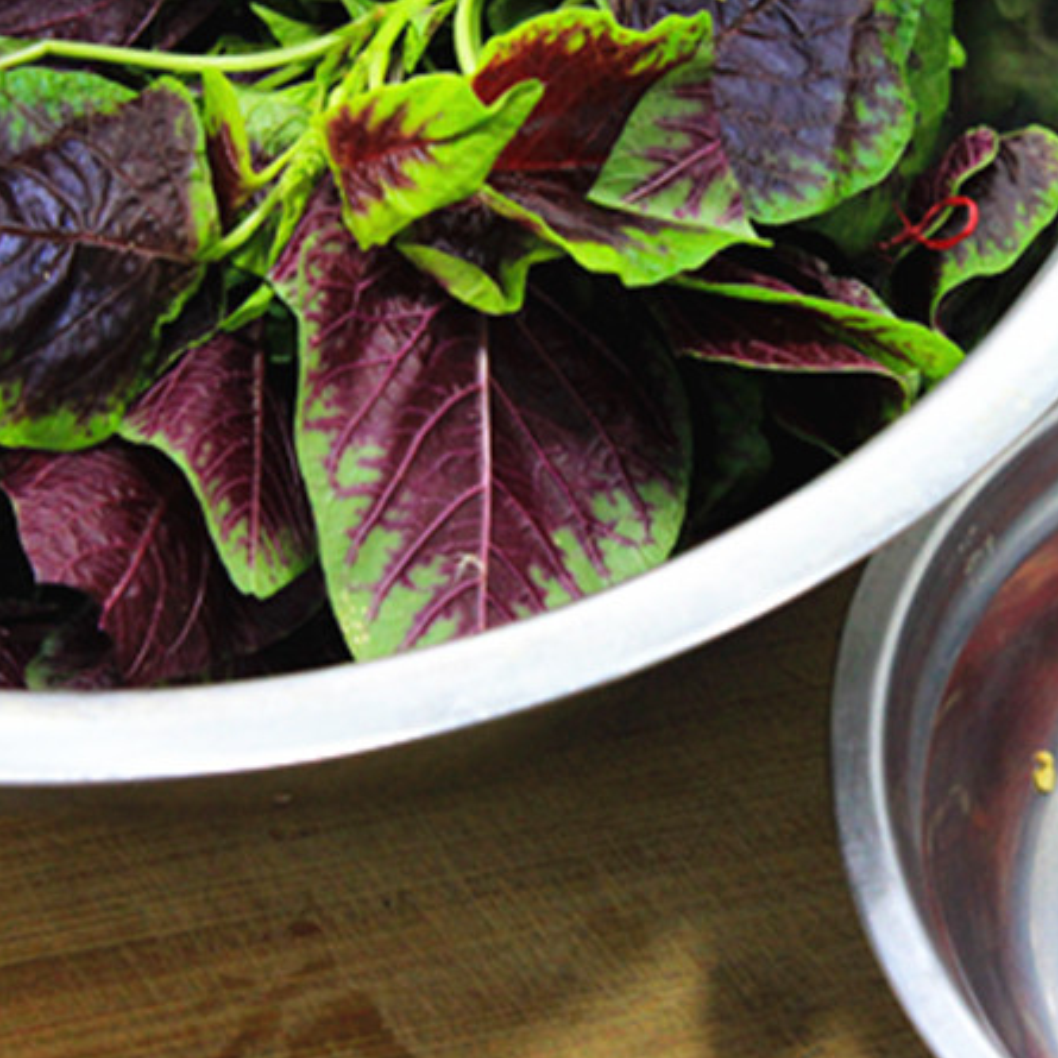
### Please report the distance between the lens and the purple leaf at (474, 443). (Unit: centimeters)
41.1

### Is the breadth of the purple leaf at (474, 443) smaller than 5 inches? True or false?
True.

